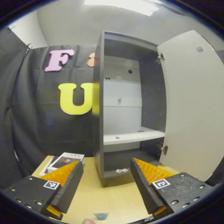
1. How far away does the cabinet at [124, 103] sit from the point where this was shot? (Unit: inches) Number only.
28.6
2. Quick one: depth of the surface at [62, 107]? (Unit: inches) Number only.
30.5
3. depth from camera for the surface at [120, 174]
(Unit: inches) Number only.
15.6
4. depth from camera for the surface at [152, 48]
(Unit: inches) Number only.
19.3
